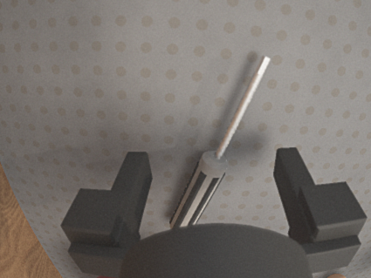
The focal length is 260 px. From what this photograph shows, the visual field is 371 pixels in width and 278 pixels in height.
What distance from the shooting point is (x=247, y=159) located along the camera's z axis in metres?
0.171

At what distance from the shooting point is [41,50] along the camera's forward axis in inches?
5.30

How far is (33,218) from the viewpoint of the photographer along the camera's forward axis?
0.227m

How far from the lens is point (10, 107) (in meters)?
0.158

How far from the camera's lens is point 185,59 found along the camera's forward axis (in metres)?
0.136

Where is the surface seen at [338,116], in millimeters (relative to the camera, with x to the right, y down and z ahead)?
(102, -14, 149)

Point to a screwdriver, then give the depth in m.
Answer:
[212,164], 0.153 m

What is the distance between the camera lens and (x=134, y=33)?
129 mm

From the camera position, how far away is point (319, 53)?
12.8cm

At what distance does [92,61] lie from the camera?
0.138m

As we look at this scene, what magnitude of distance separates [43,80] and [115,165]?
0.077 meters

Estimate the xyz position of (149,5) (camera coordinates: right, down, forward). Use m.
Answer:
(-0.020, -0.069, 0.120)
